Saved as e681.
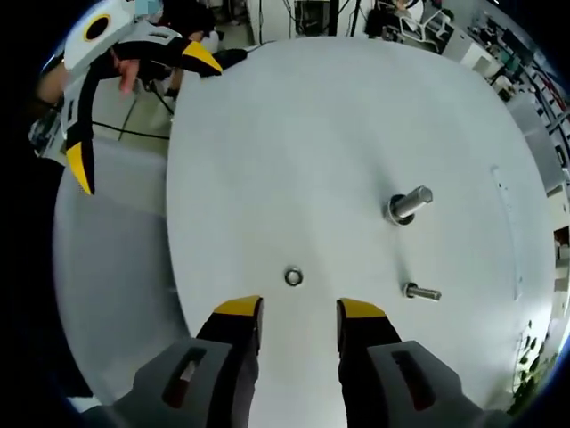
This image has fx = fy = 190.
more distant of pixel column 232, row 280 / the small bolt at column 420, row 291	Pixel column 232, row 280
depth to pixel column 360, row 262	18.9 centimeters
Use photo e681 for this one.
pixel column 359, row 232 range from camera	19.7 centimeters
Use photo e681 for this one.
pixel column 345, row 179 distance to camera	21.2 centimeters
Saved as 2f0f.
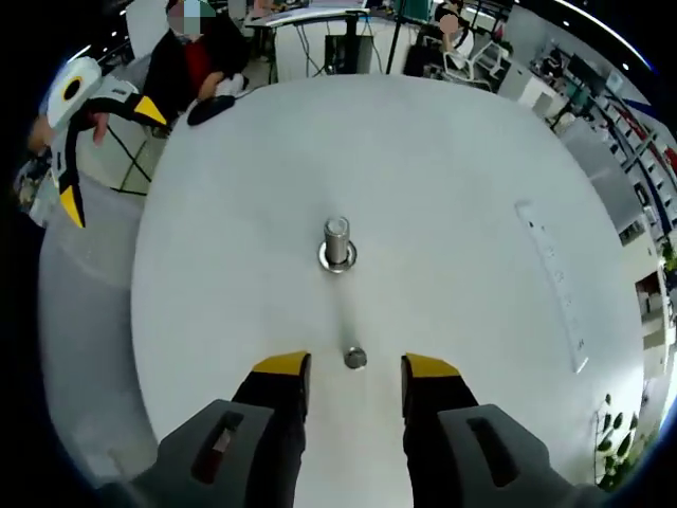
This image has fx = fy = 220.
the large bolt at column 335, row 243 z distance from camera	17.3 centimeters
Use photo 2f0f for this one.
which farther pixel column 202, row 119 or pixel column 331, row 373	Pixel column 202, row 119
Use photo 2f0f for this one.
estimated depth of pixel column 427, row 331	20.0 centimeters
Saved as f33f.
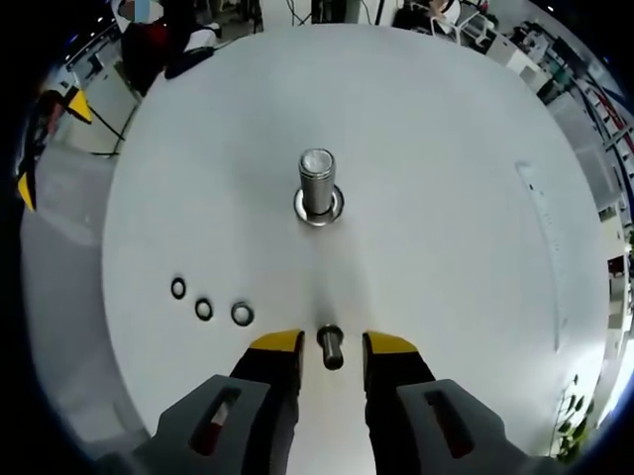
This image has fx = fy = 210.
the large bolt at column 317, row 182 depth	10.5 centimeters
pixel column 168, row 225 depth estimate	16.0 centimeters
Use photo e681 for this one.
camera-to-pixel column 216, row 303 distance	18.7 centimeters
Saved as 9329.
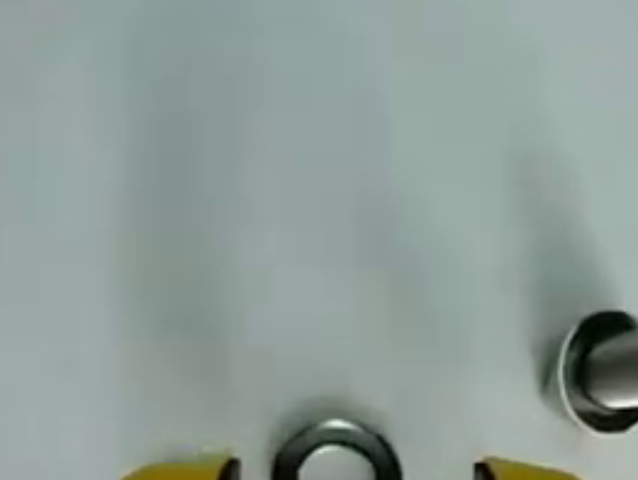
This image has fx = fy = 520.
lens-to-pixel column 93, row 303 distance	15.0 centimeters
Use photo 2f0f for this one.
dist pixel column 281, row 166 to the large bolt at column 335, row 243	17.1 centimeters
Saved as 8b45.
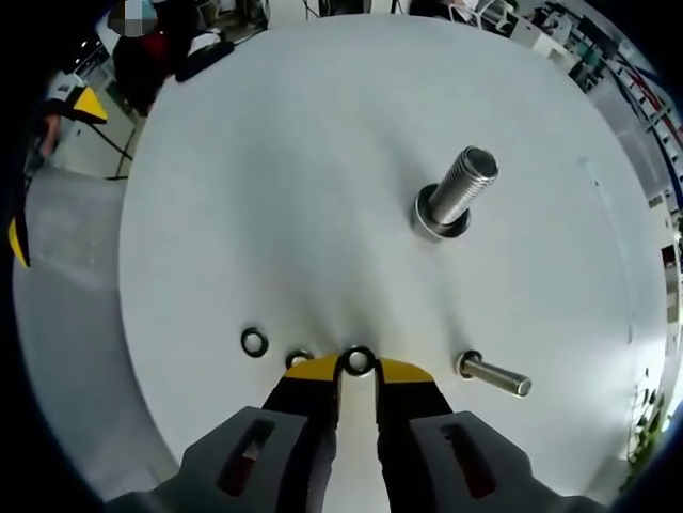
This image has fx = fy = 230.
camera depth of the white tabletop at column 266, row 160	15.3 centimeters
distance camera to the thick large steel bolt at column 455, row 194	9.3 centimeters
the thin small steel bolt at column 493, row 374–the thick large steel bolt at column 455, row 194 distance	9.0 centimeters
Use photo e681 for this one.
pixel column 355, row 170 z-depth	21.4 centimeters
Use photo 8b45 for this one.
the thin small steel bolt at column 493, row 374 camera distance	8.5 centimeters
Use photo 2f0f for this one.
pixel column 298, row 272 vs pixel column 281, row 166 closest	Pixel column 298, row 272
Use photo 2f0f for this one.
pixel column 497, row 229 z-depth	25.5 centimeters
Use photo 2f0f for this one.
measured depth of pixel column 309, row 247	23.0 centimeters
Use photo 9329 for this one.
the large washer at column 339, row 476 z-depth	13.2 centimeters
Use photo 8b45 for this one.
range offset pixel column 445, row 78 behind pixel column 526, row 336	5.9 centimeters
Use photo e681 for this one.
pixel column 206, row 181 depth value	22.2 centimeters
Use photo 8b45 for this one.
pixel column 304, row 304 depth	13.0 centimeters
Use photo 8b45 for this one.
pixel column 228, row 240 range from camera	13.9 centimeters
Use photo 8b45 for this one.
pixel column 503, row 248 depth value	13.7 centimeters
